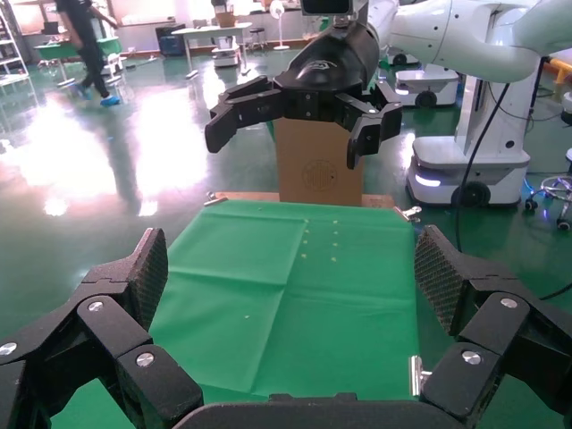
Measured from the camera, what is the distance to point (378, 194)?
245.4cm

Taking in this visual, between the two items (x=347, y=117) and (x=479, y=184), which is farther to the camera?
(x=479, y=184)

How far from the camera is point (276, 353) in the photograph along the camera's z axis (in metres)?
0.691

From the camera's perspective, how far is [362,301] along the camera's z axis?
0.808 metres

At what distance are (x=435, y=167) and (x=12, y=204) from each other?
2.714 meters

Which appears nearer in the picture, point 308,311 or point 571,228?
point 308,311

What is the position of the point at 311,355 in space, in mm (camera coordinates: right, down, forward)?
(45, 251, 692)

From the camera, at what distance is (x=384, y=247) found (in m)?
0.965

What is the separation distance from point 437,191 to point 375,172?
0.578m

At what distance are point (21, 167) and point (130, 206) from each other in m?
1.257

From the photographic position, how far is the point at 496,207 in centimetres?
223.3

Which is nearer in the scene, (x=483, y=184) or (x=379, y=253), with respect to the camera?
(x=379, y=253)

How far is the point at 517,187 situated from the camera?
214.1 cm

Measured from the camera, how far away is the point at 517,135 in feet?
6.571

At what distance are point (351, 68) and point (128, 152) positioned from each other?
327.2cm

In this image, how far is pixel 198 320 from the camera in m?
0.747

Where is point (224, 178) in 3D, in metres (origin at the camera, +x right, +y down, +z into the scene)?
(-0.453, -0.266, 2.848)

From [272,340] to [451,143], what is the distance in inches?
78.98

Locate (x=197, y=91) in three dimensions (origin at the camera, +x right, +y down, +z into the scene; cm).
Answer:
(-111.2, -153.1, 480.4)

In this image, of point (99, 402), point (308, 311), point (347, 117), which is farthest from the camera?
point (308, 311)

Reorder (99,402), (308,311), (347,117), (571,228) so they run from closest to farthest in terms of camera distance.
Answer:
1. (347,117)
2. (99,402)
3. (308,311)
4. (571,228)

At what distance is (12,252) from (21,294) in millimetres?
409

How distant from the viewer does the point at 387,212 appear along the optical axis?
3.637 ft
